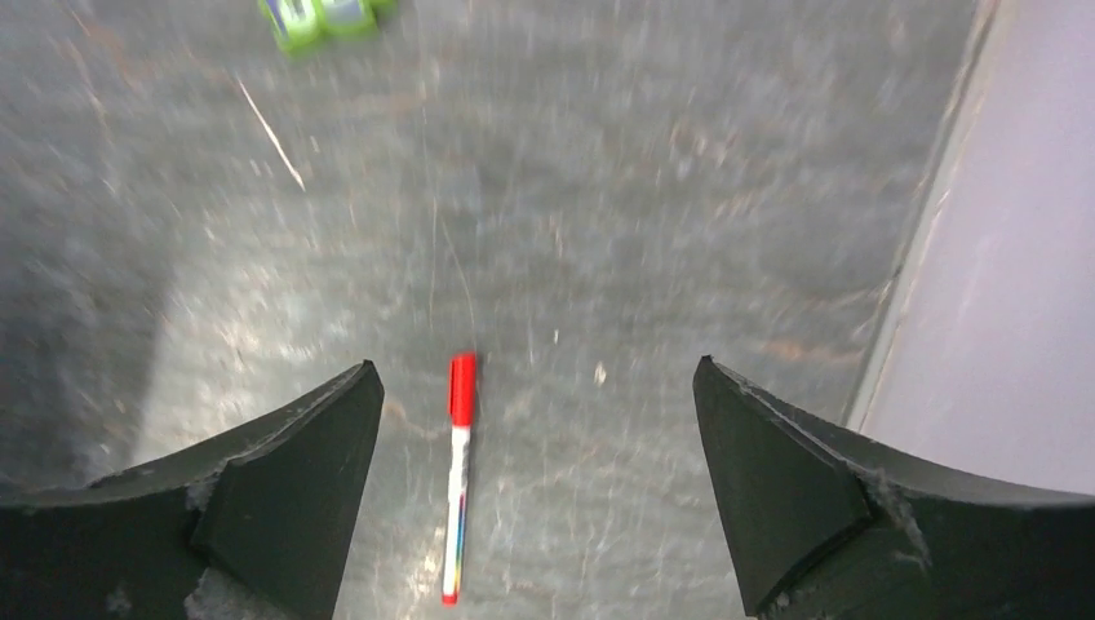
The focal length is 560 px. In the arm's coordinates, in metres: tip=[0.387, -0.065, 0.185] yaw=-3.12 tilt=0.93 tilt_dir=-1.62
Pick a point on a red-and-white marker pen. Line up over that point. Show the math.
Red-and-white marker pen: at (461, 368)
Where the gripper would land: (512, 351)
Offset right in the picture ~ -0.029 m
Offset up in the picture ~ -0.009 m
Picture right, in the arm's axes = (cos(yaw), sin(yaw)) = (cos(-3.12), sin(-3.12)) = (-1.000, -0.022)
Picture up, in the arm's axes = (-sin(yaw), cos(yaw)) = (0.022, -1.000)
Move = offset right * picture right + offset up * picture up = -0.029 * (-1.000, -0.022) + (-0.009) * (0.022, -1.000) = (0.029, 0.010) m
Goal = tip + move = (0.387, -0.065) + (0.029, 0.010) = (0.416, -0.055) m
Distance to move = sqrt(0.029**2 + 0.010**2) = 0.031 m
Already lined up (within 0.02 m)? 0.031 >= 0.02, so no
